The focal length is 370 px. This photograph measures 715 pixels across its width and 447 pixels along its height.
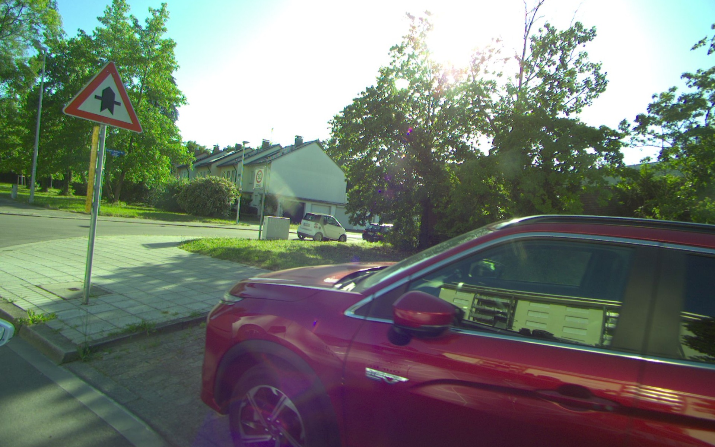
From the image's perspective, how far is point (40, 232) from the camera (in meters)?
11.2

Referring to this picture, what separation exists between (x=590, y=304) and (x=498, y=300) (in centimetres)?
58

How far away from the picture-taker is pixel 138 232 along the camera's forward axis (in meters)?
14.5

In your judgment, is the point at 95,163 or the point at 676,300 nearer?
the point at 676,300

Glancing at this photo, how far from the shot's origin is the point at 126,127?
456cm

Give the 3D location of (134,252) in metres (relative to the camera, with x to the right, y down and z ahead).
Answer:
(-5.37, 0.43, 8.81)

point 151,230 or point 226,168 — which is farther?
point 226,168

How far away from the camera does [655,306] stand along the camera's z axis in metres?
1.38

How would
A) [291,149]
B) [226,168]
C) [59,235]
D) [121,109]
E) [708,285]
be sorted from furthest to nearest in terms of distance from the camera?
1. [226,168]
2. [291,149]
3. [59,235]
4. [121,109]
5. [708,285]

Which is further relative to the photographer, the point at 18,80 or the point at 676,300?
the point at 18,80

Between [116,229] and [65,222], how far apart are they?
2342 mm

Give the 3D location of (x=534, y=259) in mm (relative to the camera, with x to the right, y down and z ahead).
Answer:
(764, 107, 1596)

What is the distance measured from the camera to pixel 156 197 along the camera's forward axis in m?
29.5

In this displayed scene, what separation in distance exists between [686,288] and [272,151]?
1941 inches

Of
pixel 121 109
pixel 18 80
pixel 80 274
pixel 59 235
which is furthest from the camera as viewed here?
pixel 18 80

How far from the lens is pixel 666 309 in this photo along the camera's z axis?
1.38 meters

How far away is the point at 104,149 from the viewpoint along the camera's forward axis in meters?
26.2

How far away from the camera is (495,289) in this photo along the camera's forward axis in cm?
296

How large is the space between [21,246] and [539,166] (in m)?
13.9

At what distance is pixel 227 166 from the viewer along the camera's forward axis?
47.9 m

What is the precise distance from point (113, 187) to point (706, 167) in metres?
40.6

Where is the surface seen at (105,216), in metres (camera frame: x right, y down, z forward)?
(-13.40, -0.88, 19.46)

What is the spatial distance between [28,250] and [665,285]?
10909 mm
